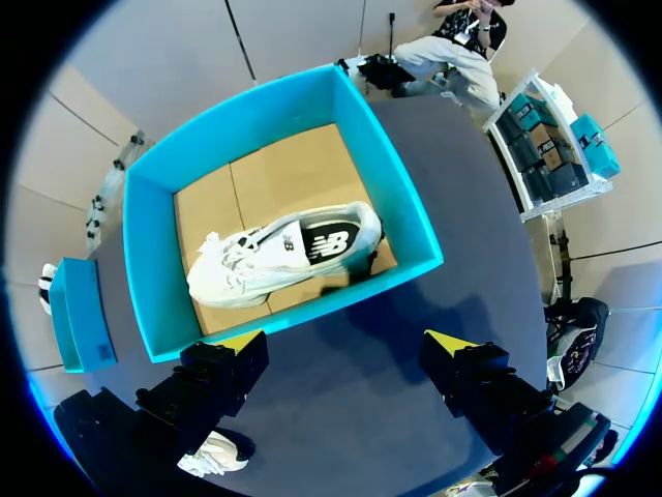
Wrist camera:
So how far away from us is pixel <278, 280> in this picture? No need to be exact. 23cm
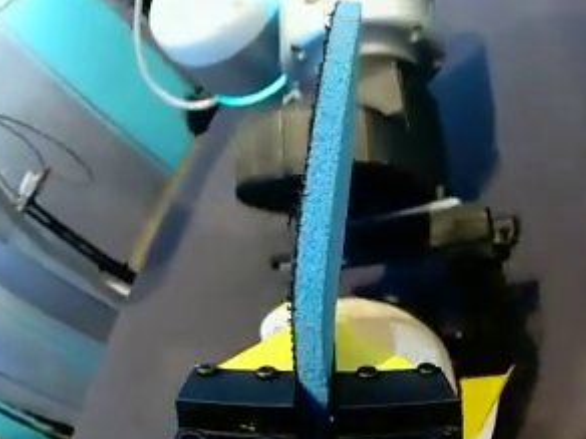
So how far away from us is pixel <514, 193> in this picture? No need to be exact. 25cm
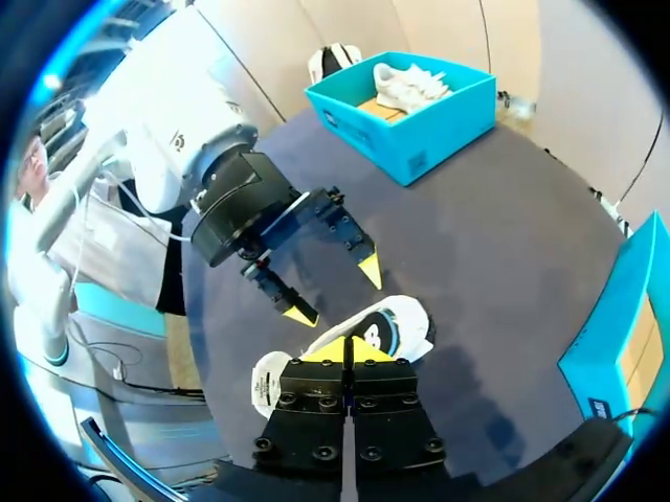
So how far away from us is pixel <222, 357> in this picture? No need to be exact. 39cm
